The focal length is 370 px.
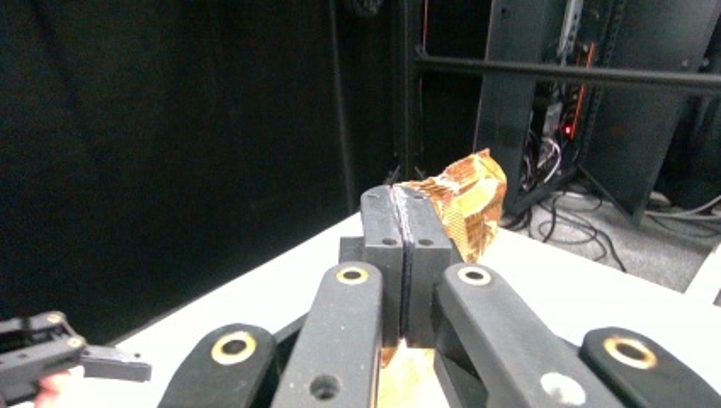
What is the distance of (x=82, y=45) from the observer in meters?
0.790

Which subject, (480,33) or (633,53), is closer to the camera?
(480,33)

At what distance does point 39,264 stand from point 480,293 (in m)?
1.076

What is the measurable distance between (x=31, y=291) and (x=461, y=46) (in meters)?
1.406

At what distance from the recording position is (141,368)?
0.226m

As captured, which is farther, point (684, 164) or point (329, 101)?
point (684, 164)

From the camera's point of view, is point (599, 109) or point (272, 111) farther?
point (599, 109)

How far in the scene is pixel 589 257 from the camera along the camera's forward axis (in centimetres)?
143.1

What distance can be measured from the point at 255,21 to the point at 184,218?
1.948ft

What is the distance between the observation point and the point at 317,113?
50.45 inches

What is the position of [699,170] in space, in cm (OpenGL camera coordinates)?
(132.4, 12.8, -143.0)

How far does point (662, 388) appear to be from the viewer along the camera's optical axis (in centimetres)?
4.8

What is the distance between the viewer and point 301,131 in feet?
4.116

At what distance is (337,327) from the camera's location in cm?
5.9

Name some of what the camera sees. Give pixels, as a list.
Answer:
- crumpled foil (465, 199)

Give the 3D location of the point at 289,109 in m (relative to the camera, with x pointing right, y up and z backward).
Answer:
(-0.226, 0.305, -1.198)

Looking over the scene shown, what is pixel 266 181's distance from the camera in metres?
1.201

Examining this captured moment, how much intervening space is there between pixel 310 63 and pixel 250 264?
692mm
